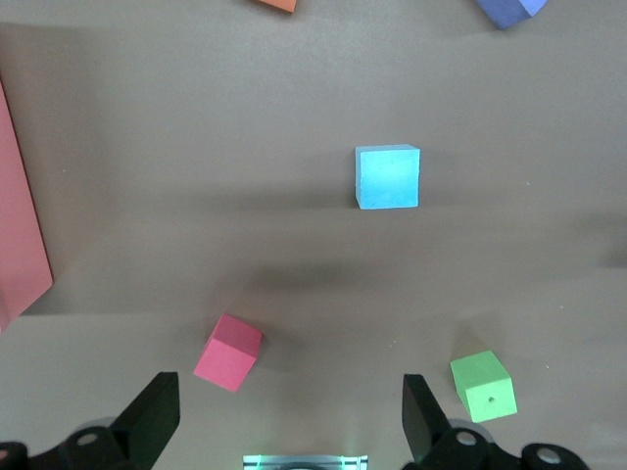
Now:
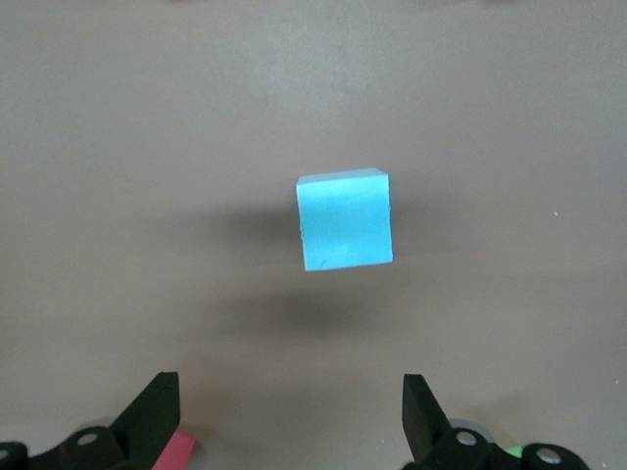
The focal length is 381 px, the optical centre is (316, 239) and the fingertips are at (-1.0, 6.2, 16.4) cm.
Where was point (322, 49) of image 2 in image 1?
[378, 60]
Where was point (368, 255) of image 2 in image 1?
[402, 200]
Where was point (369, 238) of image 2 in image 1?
[404, 190]
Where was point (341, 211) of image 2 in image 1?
[387, 171]
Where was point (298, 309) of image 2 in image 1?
[345, 240]
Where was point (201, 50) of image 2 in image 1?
[295, 54]
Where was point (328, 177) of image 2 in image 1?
[378, 148]
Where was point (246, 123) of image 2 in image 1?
[322, 108]
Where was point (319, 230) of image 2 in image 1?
[372, 183]
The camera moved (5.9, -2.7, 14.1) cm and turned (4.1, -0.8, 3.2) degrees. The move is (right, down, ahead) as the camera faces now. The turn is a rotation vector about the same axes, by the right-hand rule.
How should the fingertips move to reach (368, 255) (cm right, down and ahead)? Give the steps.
Match in image 1: (402, 200)
Lens distortion: small
Without the rotation = (402, 200) rotated by (-4.1, 0.8, -3.2) degrees = (406, 222)
Shift in x = 406 - 368 = 38 px
Pixels from centre = 406 - 316 = 90 px
Depth = (focal length · move right - pixels from centre · move ahead) / shift = (381 · 5.9 - 90 · 14.1) / 38 = (2247.9 - 1269) / 38 = 978.9 / 38 = 25.8 cm
Right of the camera = (x - centre x) · depth / focal length = (368 - 316) · 25.8 / 381 = 3.5 cm
Down from the camera = (y - centre y) · depth / focal length = (255 - 239) · 25.8 / 381 = 1.1 cm
Offset = (right, down, depth) - fingertips = (3.5, 1.1, 25.8) - (-1.0, 6.2, 16.4) = (4.5, -5.1, 9.4) cm
If I closed now, would that point be between the fingertips? no
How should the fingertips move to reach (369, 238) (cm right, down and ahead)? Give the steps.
Match in image 1: (404, 190)
Lens distortion: small
Without the rotation = (404, 190) rotated by (-4.1, 0.8, -3.2) degrees = (407, 212)
Shift in x = 407 - 369 = 38 px
Pixels from centre = 407 - 316 = 91 px
Depth = (focal length · move right - pixels from centre · move ahead) / shift = (381 · 5.9 - 91 · 14.1) / 38 = (2247.9 - 1283.1) / 38 = 964.8 / 38 = 25.4 cm
Right of the camera = (x - centre x) · depth / focal length = (369 - 316) · 25.4 / 381 = 3.5 cm
Down from the camera = (y - centre y) · depth / focal length = (238 - 239) · 25.4 / 381 = -0.1 cm
Offset = (right, down, depth) - fingertips = (3.5, -0.1, 25.4) - (-1.0, 6.2, 16.4) = (4.5, -6.3, 9.0) cm
If I closed now, would that point be between the fingertips? no
